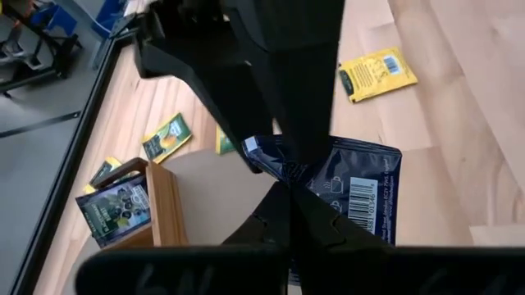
Q1. What does the yellow tea packet near 377,74 measure across? (in inches) A rough figure will do. Leave out the unit.
A1. 3

Q2. which of the yellow tea packet near 377,74 and the dark navy tea packet near 353,192 does the camera see from farther away
A2. yellow tea packet

Q3. How far would I have to move to get from the dark navy tea packet near 353,192 to the yellow tea packet near 377,74 in a straight line? (in inches) A rough figure will do. Leave out the unit.
A3. 10

